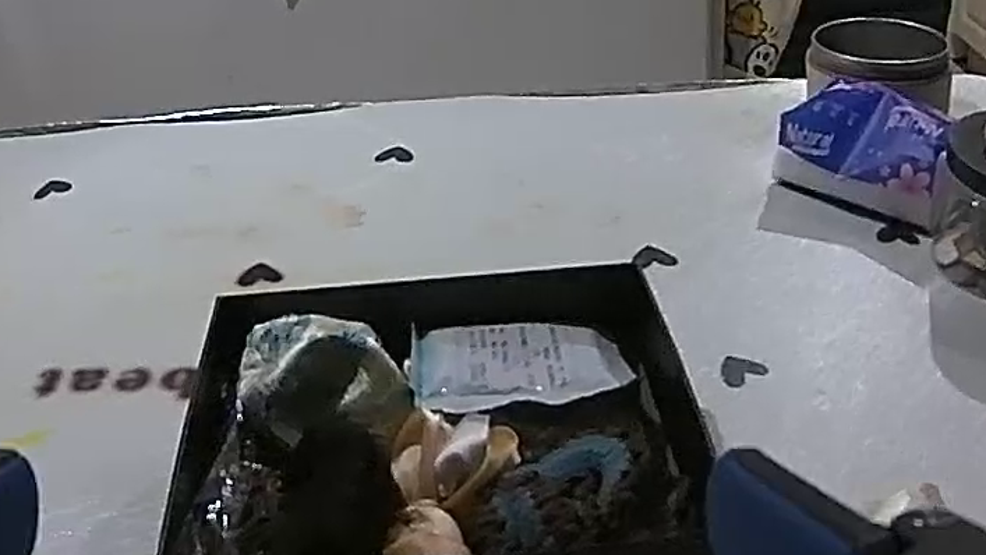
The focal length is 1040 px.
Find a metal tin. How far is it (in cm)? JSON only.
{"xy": [877, 57], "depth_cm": 72.3}
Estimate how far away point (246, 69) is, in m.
1.489
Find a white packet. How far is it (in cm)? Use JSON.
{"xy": [519, 360], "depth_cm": 45.7}
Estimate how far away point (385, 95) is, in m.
1.495
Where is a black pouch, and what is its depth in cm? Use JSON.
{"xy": [339, 487], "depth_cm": 36.6}
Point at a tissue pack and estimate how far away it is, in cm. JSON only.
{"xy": [862, 138], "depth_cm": 61.1}
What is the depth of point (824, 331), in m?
0.523
